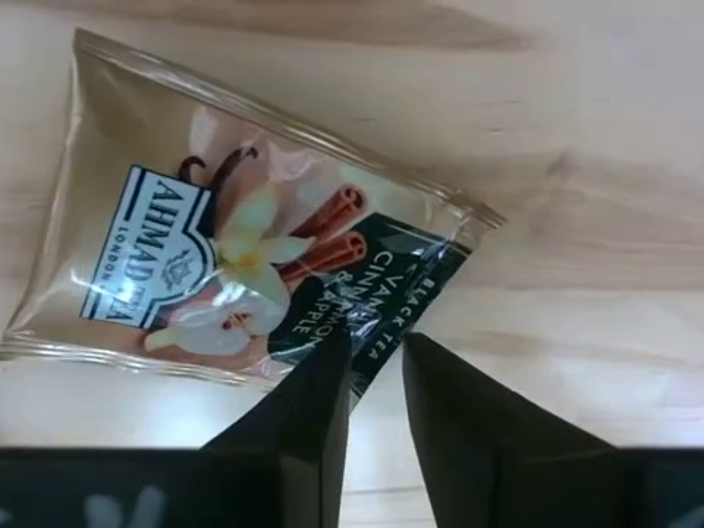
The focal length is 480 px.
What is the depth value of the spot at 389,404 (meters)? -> 0.127 m
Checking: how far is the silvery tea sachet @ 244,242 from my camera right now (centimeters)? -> 8.6 cm
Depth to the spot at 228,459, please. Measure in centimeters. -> 3.5 cm
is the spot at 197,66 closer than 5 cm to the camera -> no
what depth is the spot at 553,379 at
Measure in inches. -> 5.2 in
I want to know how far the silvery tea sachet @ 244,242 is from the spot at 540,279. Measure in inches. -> 2.7 in
